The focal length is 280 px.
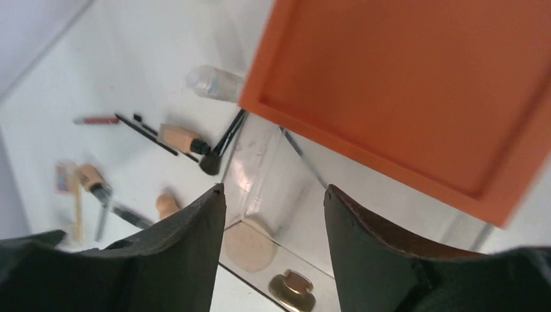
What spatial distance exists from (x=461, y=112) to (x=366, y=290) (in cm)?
10.5

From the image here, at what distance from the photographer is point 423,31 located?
0.141 metres

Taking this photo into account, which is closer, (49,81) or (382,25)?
(382,25)

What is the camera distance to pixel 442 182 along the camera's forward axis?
0.143 meters

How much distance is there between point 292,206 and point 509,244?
258 mm

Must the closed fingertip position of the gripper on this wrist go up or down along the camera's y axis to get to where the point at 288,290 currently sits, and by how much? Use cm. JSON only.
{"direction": "down", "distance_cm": 8.6}

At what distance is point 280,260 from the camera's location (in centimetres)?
42.6

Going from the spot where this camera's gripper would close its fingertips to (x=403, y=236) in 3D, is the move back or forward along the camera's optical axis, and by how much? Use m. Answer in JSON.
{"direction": "back", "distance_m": 0.069}

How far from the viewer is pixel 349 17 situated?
0.155 metres

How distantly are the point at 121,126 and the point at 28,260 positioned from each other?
59.2 centimetres

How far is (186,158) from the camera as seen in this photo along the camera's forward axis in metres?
0.488

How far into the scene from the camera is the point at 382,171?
0.155 metres

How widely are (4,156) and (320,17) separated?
0.970 metres

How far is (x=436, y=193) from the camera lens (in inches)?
5.68

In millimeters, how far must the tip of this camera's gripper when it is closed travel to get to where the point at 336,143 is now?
45

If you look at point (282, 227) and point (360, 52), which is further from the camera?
point (282, 227)

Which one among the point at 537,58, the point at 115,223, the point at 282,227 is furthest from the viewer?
the point at 115,223

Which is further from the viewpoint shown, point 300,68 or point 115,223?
point 115,223

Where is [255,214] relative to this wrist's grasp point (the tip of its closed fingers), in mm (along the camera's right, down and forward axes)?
(-33, 75, 289)

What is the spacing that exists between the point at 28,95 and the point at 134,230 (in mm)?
461

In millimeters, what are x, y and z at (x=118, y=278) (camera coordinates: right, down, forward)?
(-28, 22, 49)

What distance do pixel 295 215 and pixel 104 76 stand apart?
1.568 ft

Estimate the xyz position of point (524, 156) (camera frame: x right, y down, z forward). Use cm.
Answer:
(11.4, 0.0, 12.8)

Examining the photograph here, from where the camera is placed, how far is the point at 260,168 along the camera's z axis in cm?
42.9

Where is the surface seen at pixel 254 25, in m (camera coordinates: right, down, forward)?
(-0.035, -0.195, 0.417)

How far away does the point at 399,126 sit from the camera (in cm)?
15.0

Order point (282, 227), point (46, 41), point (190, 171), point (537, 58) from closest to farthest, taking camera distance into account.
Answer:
point (537, 58) → point (282, 227) → point (190, 171) → point (46, 41)
